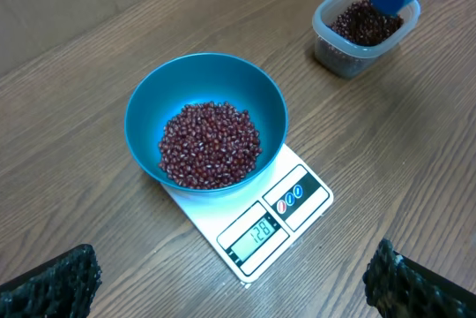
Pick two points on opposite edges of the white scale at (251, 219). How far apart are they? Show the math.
Real size ≈ 15.2 cm
Opposite edges: (204, 237), (298, 156)
Apparent size = √((298 - 204)² + (237 - 156)²) = 124 px
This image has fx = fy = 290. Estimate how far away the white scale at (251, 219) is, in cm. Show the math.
Depth = focal length · real size / apparent size = 290 · 15.2 / 124 = 35.5 cm
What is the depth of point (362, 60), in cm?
40.5
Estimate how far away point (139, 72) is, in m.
0.449
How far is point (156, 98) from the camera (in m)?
0.336
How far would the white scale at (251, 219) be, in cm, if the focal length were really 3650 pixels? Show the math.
Depth = focal length · real size / apparent size = 3650 · 15.2 / 124 = 447.4 cm
